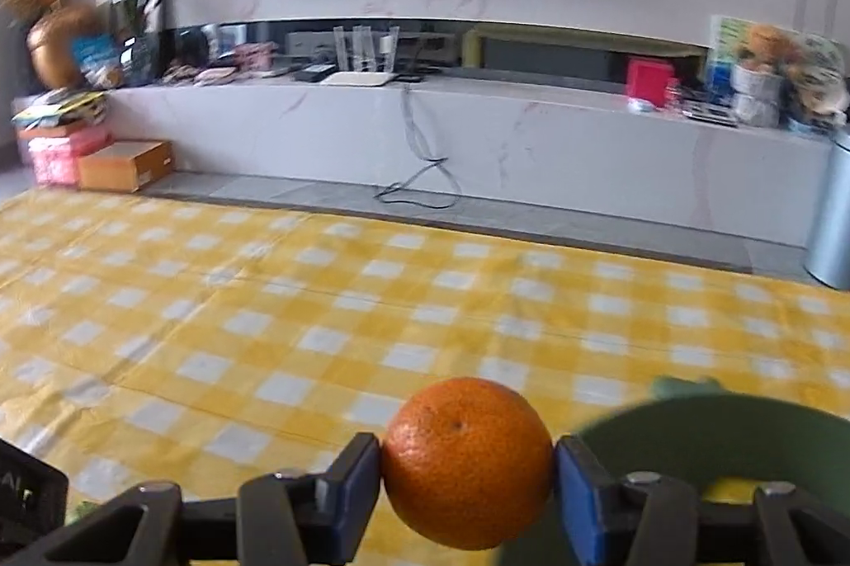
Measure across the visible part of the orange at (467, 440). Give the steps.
Physical size ≈ 4.0 cm
Endpoints: (467, 378), (467, 549)
Size in the image = 549 − 378 = 171 px
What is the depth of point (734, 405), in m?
0.247
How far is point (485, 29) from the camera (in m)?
1.820
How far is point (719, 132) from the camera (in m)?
1.543
